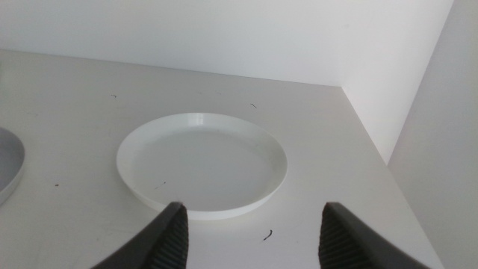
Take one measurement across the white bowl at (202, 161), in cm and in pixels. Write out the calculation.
Real size ≈ 18.1 cm
Edges: (116, 166), (287, 166)
Size in pixels = 287 - 116 = 171 px
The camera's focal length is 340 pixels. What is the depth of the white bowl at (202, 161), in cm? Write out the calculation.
Distance from the camera = focal length × real size / size in pixels = 340 × 18.1 / 171 = 36.0 cm
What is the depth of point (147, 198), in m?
0.31
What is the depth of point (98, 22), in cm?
59.5
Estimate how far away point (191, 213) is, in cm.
30.5
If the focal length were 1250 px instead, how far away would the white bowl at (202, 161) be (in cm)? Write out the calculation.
Distance from the camera = focal length × real size / size in pixels = 1250 × 18.1 / 171 = 132.3 cm
